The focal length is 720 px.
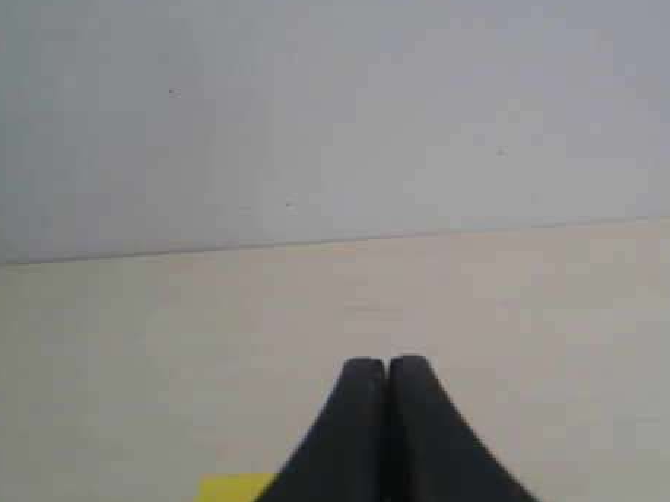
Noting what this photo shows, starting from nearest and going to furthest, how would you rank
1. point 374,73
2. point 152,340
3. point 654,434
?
point 654,434, point 152,340, point 374,73

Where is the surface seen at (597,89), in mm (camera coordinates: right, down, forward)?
(236, -145, 629)

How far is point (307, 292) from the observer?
606 mm

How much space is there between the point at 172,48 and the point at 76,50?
0.082 metres

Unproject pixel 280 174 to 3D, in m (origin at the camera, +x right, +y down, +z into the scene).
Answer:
(-0.051, -0.072, 0.675)

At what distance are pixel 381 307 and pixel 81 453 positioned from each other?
0.773 feet

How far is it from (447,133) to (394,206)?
0.281 feet

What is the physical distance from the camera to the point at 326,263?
2.138 feet

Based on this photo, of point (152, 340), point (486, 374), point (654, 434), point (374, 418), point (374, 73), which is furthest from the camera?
point (374, 73)

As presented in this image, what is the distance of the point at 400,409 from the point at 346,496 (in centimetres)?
2.2

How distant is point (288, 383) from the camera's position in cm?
48.6

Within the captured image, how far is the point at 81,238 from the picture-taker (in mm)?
705

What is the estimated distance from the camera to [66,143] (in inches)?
26.37

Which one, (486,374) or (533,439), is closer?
(533,439)

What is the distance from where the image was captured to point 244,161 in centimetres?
67.1

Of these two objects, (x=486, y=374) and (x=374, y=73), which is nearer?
(x=486, y=374)

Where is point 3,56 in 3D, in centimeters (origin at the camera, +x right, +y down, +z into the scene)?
(-28.7, -17.0, 64.1)

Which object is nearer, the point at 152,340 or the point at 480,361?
the point at 480,361

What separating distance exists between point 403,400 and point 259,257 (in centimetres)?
58.7

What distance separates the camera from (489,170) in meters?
0.659

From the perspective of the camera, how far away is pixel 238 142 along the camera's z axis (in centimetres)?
66.4

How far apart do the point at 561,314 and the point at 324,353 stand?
0.580 ft

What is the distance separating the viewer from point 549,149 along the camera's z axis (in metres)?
0.650
